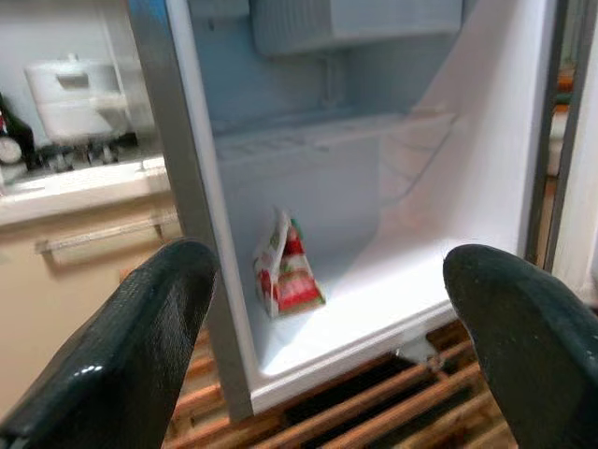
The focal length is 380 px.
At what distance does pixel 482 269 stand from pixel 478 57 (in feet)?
1.570

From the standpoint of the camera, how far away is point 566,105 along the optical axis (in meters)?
0.412

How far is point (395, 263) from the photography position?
0.550 metres

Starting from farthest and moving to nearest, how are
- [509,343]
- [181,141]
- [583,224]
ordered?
1. [583,224]
2. [181,141]
3. [509,343]

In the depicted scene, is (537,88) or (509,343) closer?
(509,343)

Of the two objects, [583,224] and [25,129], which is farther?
[25,129]

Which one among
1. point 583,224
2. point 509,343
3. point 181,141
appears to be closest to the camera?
point 509,343

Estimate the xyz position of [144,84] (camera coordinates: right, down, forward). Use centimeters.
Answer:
(-11.7, -10.3, 28.1)

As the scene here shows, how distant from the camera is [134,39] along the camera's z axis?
10.44 inches

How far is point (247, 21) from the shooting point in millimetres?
591

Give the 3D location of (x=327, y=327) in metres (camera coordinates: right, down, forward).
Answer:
(0.028, 0.118, 0.431)

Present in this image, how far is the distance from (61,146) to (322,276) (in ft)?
2.239

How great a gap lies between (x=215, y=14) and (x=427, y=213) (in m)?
0.452

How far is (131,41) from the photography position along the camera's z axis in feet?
0.924

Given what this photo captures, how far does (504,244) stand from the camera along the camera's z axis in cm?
50.8

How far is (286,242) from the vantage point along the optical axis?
467mm

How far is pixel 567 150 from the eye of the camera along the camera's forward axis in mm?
413

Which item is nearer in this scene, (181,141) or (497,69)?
(181,141)

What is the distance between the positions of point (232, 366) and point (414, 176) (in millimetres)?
416

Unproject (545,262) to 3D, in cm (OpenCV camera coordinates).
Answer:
(29.9, 4.8, 46.7)

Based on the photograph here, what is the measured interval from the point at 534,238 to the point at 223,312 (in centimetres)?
39.4

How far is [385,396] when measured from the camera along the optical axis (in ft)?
1.334

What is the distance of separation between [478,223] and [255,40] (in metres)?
0.440
